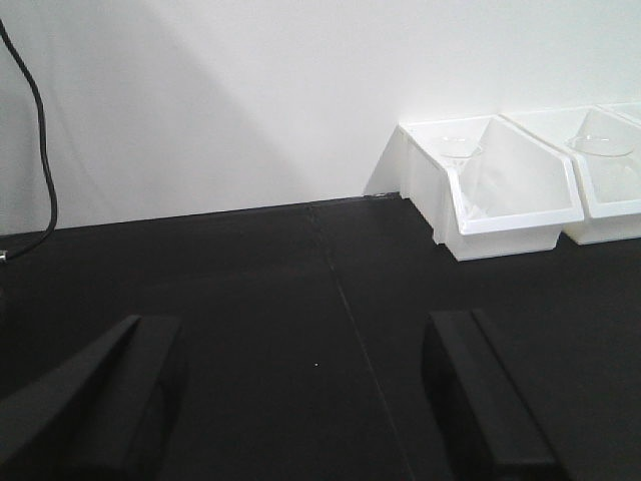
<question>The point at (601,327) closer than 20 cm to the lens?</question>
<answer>no</answer>
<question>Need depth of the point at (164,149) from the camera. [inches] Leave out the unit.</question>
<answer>27.3</answer>
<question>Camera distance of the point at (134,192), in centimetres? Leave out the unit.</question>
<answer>71.6</answer>
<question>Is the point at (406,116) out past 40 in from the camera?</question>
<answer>no</answer>
